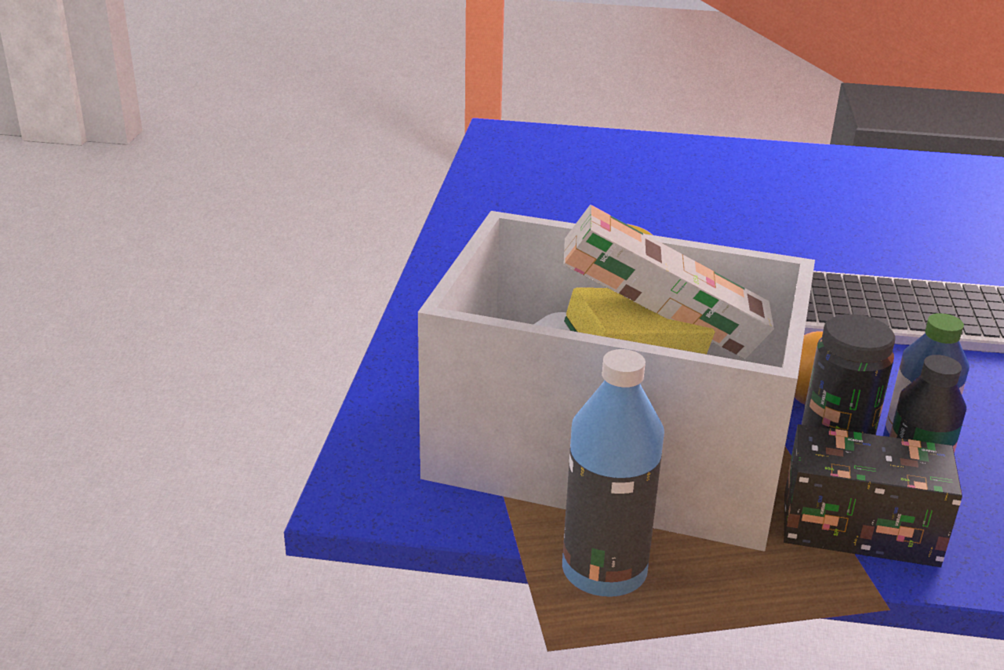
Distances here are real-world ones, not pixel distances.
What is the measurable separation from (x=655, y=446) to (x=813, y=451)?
6.92 inches

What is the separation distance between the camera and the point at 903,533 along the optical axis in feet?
3.048

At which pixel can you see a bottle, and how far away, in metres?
(612, 482), 0.843 metres

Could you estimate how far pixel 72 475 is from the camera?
235.5 cm

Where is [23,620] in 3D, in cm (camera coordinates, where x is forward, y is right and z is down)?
(201.4, -83.0, 49.7)

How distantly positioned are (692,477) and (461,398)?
20.0cm

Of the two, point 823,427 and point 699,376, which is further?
point 823,427

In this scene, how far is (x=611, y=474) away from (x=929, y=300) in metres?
0.609

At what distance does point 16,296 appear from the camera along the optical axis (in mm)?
2963

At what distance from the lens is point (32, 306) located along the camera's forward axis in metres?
2.924

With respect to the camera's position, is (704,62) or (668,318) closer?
(668,318)

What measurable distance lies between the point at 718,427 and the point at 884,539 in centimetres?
17.1

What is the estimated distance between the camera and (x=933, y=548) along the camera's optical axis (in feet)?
3.052

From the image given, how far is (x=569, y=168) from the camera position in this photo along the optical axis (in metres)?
1.613

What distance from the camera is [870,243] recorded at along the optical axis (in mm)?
1436

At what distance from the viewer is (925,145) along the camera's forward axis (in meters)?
2.504

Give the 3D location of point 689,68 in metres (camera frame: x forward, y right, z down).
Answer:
(4.628, 0.747, -1.063)

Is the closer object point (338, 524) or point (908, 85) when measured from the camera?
point (338, 524)
